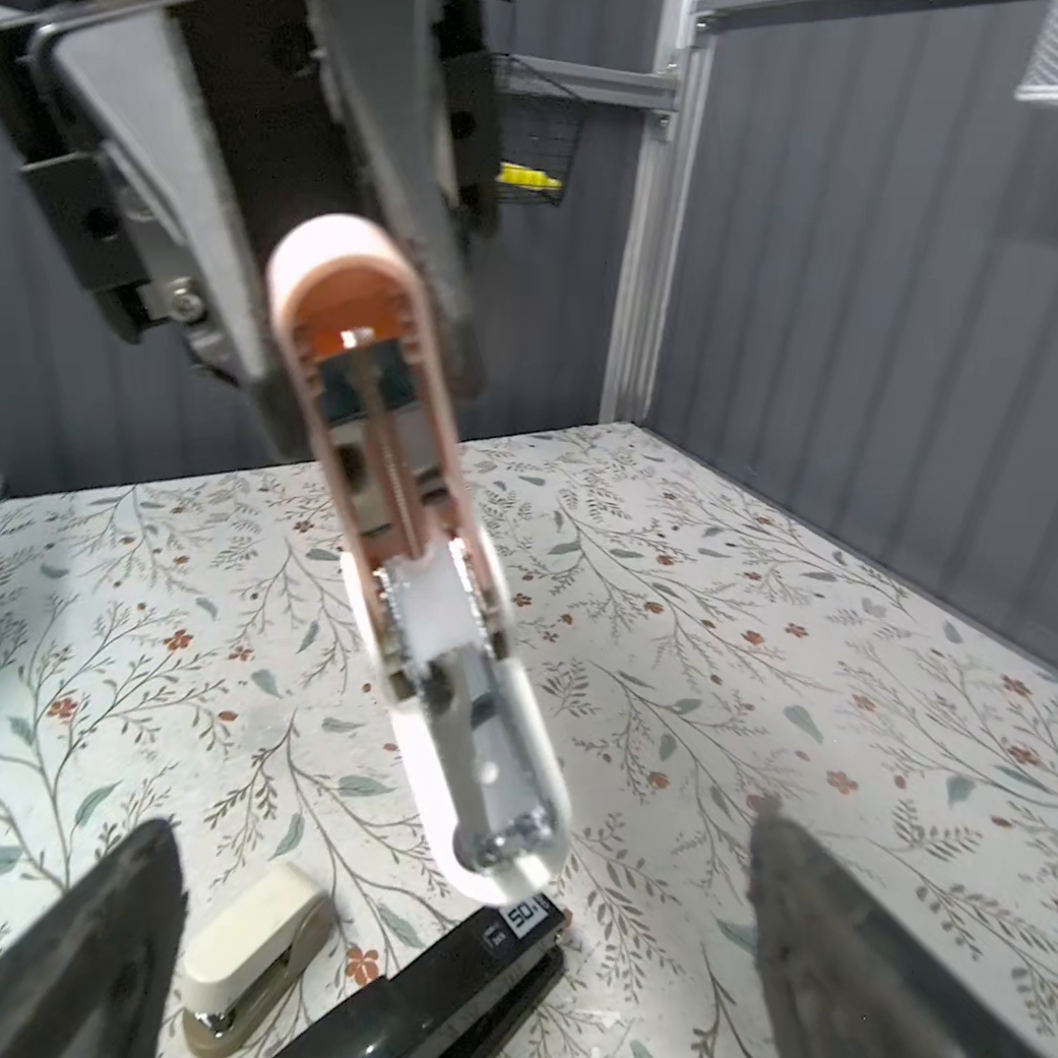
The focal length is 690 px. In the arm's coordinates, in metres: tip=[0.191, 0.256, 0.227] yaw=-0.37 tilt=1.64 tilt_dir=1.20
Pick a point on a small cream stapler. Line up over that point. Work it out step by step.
Small cream stapler: at (253, 946)
Spot straight below the gripper: below the picture
Error right in the picture ≈ -0.062 m
Error up in the picture ≈ 0.109 m
Picture right, in the arm's axes = (cos(yaw), sin(yaw)) = (cos(-0.37), sin(-0.37)) = (0.932, -0.362)
Picture up, in the arm's axes = (-sin(yaw), cos(yaw)) = (0.362, 0.932)
Move = error right × picture right + error up × picture up = -0.062 × (0.932, -0.362) + 0.109 × (0.362, 0.932) = (-0.018, 0.124) m
Target = tip + move = (0.191, 0.256) + (-0.018, 0.124) = (0.173, 0.380) m
Length of the move = √((-0.018)² + 0.124²) = 0.125 m
Lined up already (within 0.02 m)? 0.125 ≥ 0.02, so no
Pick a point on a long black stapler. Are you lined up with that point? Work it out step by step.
Long black stapler: at (428, 997)
Spot straight below the gripper: below the picture
Error right in the picture ≈ 0.005 m
Error up in the picture ≈ 0.086 m
Picture right, in the arm's axes = (cos(yaw), sin(yaw)) = (cos(-0.37), sin(-0.37)) = (0.932, -0.362)
Picture up, in the arm's axes = (-sin(yaw), cos(yaw)) = (0.362, 0.932)
Move = error right × picture right + error up × picture up = 0.005 × (0.932, -0.362) + 0.086 × (0.362, 0.932) = (0.036, 0.078) m
Target = tip + move = (0.191, 0.256) + (0.036, 0.078) = (0.227, 0.334) m
Length of the move = √(0.036² + 0.078²) = 0.086 m
Lined up (within 0.02 m)? 0.086 ≥ 0.02, so no
